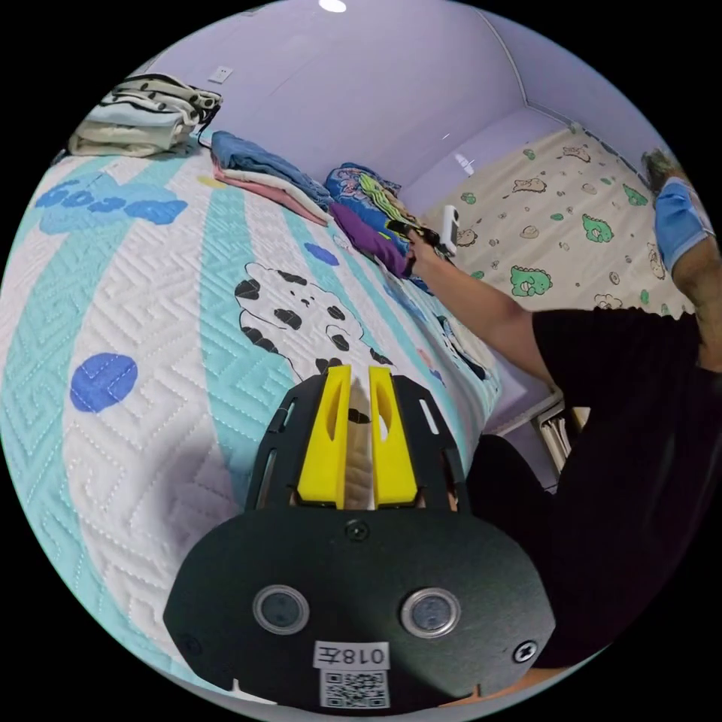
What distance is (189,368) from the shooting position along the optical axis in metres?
0.099

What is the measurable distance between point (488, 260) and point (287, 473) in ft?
4.973

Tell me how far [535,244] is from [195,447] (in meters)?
1.648

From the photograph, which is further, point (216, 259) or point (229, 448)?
point (216, 259)

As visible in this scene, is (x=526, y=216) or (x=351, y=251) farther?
(x=526, y=216)

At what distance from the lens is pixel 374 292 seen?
0.469 metres

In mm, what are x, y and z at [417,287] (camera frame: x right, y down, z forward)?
(298, -446, 1115)

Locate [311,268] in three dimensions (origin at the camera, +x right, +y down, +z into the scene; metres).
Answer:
(-0.086, -0.162, 0.321)

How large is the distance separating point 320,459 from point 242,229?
0.328 meters

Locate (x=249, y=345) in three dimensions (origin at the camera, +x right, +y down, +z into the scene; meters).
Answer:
(-0.088, -0.017, 0.148)

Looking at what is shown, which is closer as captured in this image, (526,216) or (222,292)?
(222,292)

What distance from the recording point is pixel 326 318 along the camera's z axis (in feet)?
0.864

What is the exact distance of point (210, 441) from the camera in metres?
0.086

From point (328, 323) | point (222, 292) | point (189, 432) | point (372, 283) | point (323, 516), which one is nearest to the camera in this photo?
point (323, 516)

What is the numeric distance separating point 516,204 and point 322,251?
5.056 feet

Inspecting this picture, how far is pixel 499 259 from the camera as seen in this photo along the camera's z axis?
1073mm

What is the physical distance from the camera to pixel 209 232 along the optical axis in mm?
181

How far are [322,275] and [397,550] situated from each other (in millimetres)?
361

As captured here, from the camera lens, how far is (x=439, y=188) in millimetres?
1294

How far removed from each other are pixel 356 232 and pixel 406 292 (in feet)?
0.979

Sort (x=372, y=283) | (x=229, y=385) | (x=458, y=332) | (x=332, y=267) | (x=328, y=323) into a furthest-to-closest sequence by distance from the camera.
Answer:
(x=458, y=332)
(x=372, y=283)
(x=332, y=267)
(x=328, y=323)
(x=229, y=385)

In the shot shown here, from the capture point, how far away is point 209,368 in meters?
0.111

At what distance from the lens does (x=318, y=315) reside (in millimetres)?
254
